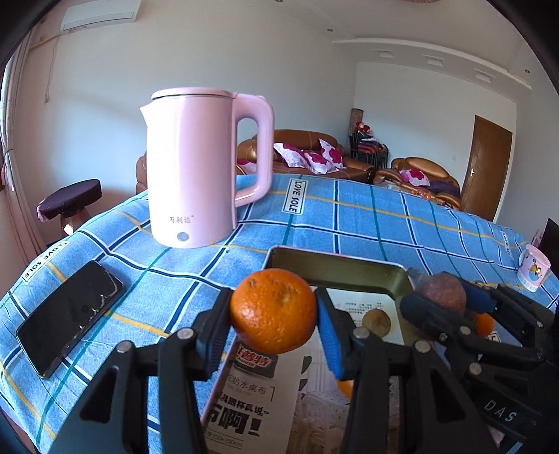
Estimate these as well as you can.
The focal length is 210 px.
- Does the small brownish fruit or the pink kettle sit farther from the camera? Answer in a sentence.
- The pink kettle, it's more distant.
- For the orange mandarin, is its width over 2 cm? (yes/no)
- Yes.
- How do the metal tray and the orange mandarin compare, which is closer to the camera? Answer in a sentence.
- It looks like the orange mandarin is nearer.
